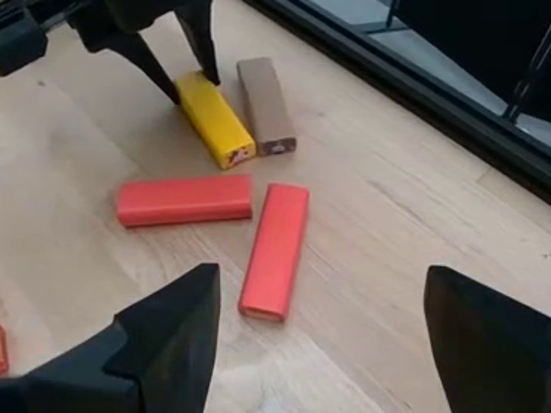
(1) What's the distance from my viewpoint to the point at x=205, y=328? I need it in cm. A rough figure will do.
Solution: 9 cm.
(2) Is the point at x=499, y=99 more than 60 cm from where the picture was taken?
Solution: Yes.
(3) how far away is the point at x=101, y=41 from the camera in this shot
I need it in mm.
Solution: 263 mm.
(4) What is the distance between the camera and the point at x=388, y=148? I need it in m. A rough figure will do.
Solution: 0.31 m.
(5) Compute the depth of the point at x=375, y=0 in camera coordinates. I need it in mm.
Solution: 1746 mm.
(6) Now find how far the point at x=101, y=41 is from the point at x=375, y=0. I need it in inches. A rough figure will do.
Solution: 66 in.
